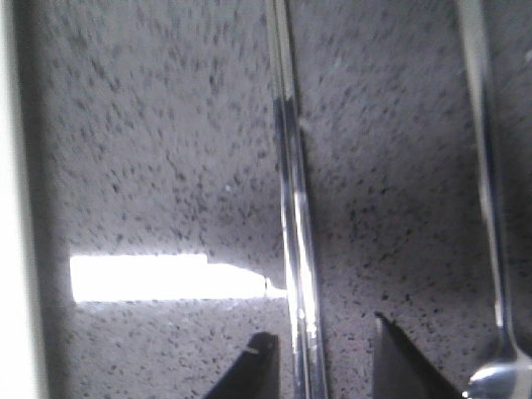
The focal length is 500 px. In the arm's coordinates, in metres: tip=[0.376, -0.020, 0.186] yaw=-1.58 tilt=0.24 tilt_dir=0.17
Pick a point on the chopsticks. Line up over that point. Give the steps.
Chopsticks: pixel (298, 252)
Going straight down, the gripper lands at: (338, 288)
Error right in the picture ≈ -0.015 m
Error up in the picture ≈ 0.015 m
Picture right, in the arm's axes = (cos(yaw), sin(yaw)) = (cos(-1.58), sin(-1.58)) = (-0.009, -1.000)
Picture up, in the arm's axes = (-sin(yaw), cos(yaw)) = (1.000, -0.009)
Move = error right × picture right + error up × picture up = -0.015 × (-0.009, -1.000) + 0.015 × (1.000, -0.009) = (0.015, 0.015) m
Goal = tip + move = (0.376, -0.020) + (0.015, 0.015) = (0.391, -0.005) m
Distance to move = √(0.015² + 0.015²) = 0.021 m
Lined up to begin with (within 0.02 m)? 0.021 ≥ 0.02, so no
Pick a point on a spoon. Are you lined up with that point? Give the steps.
Spoon: pixel (492, 222)
Going straight down, the gripper lands at: (338, 288)
Error right in the picture ≈ 0.059 m
Error up in the picture ≈ 0.025 m
Picture right, in the arm's axes = (cos(yaw), sin(yaw)) = (cos(-1.58), sin(-1.58)) = (-0.009, -1.000)
Picture up, in the arm's axes = (-sin(yaw), cos(yaw)) = (1.000, -0.009)
Move = error right × picture right + error up × picture up = 0.059 × (-0.009, -1.000) + 0.025 × (1.000, -0.009) = (0.024, -0.059) m
Goal = tip + move = (0.376, -0.020) + (0.024, -0.059) = (0.400, -0.079) m
Distance to move = √(0.024² + (-0.059)²) = 0.064 m
Lined up (within 0.02 m)? 0.064 ≥ 0.02, so no
